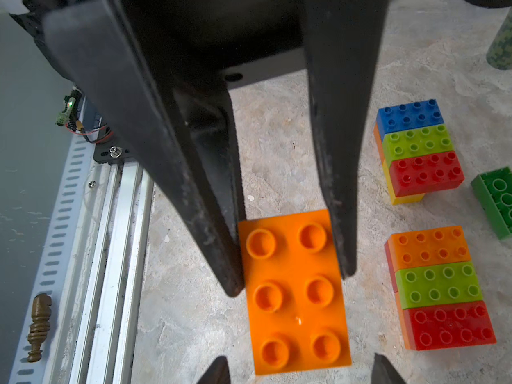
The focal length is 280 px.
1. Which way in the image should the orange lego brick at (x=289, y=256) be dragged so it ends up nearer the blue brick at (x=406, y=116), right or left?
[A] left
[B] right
B
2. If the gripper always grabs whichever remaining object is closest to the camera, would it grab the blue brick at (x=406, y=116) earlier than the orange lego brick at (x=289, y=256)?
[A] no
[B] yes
A
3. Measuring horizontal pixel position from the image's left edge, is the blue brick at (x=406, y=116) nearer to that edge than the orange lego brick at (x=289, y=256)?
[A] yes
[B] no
B
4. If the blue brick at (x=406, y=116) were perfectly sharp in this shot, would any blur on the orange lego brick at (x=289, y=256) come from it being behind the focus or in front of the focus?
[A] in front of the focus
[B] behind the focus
A
